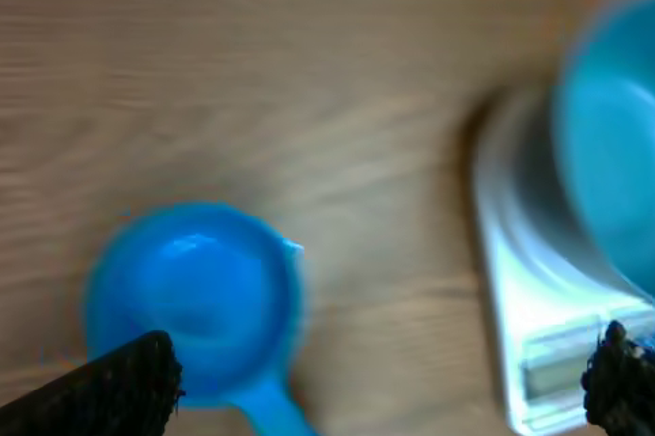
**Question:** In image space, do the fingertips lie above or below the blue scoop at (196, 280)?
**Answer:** The fingertips appear below the blue scoop at (196, 280) in the picture.

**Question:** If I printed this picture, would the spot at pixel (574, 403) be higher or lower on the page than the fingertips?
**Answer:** In the picture, the spot at pixel (574, 403) appears lower than the fingertips.

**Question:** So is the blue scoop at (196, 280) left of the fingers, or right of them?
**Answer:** I'd say left.

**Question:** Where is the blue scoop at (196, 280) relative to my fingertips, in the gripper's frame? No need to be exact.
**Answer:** You'd move 10 centimetres left, 7 centimetres down and 12 centimetres forward.

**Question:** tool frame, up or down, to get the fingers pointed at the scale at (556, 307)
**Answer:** In the gripper's own frame, the vertical direction toward the scale at (556, 307) is down.

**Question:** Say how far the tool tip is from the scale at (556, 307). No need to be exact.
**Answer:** 21 centimetres in a straight line.

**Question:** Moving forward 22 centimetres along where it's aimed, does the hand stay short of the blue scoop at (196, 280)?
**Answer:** nope

